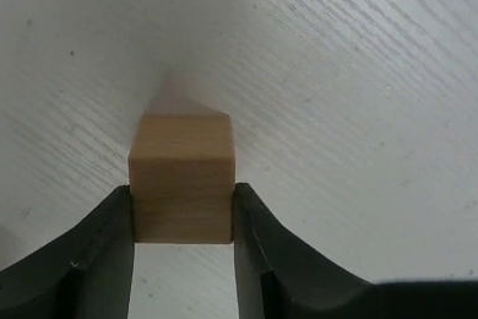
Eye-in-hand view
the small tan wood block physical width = 2.9 centimetres
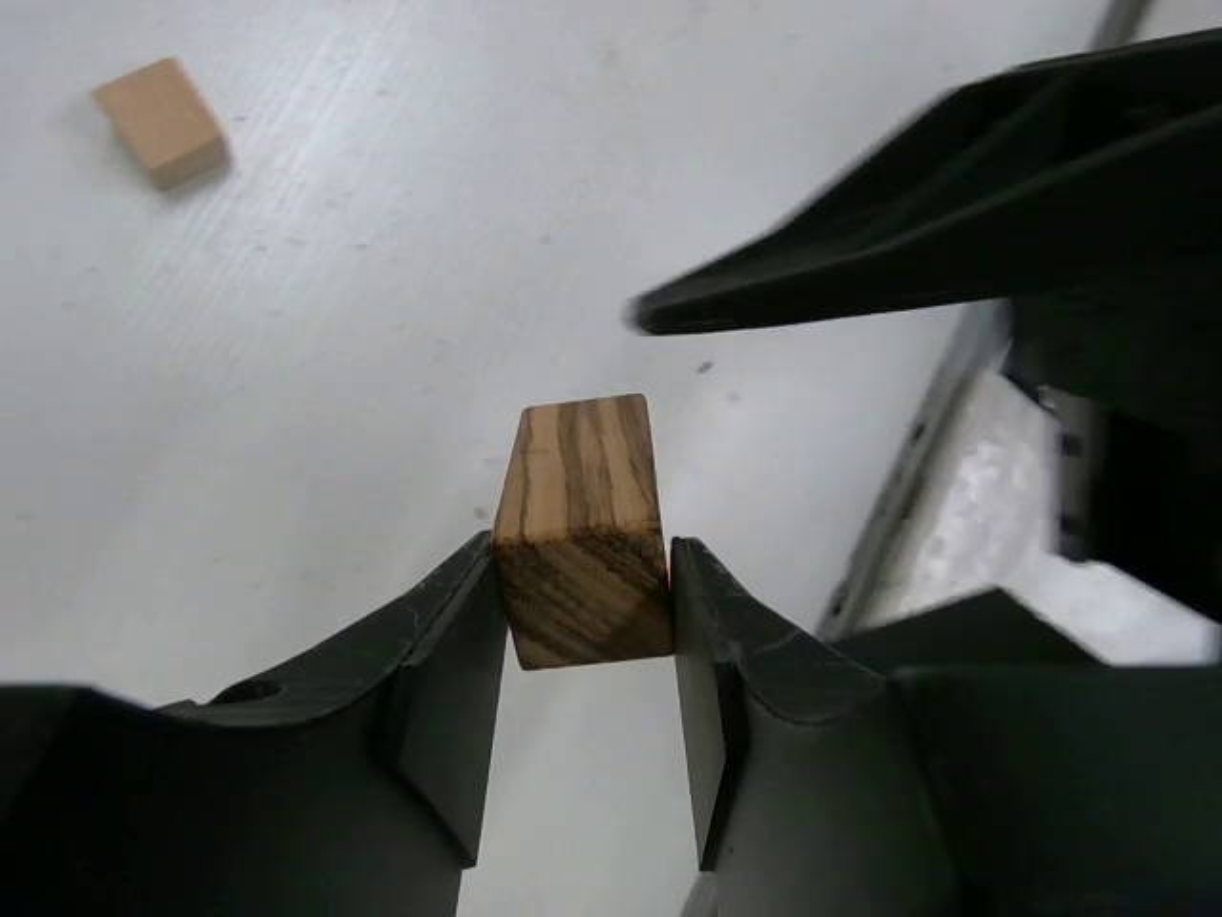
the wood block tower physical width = 2.9 centimetres
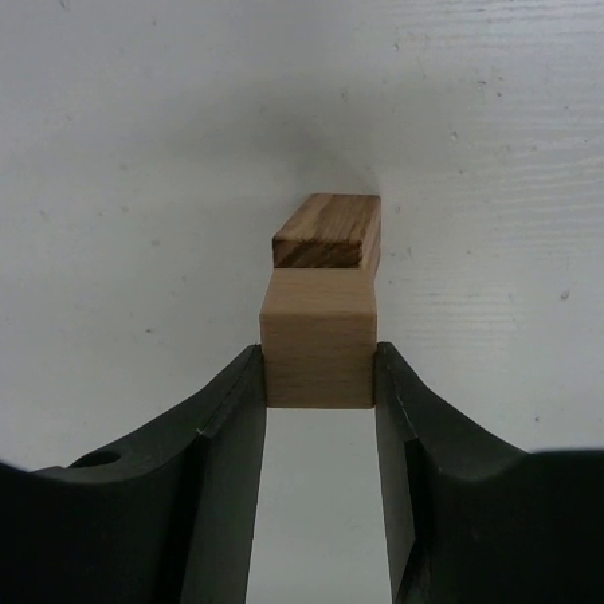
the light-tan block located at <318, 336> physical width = 3.0 centimetres
